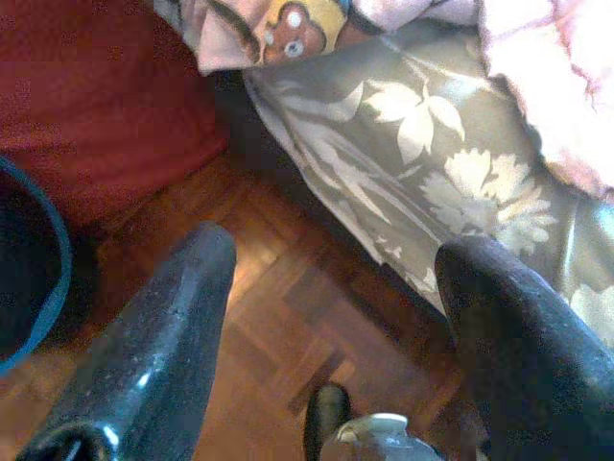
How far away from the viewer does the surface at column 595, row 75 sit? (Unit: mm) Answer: 257
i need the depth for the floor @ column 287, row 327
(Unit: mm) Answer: 663
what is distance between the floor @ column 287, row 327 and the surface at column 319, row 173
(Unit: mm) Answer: 296
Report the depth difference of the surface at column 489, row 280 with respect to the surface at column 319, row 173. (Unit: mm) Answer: -409
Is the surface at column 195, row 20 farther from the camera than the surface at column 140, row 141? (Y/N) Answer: N
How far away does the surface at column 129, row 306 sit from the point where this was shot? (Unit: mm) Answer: 66
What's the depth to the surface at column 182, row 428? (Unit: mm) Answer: 65
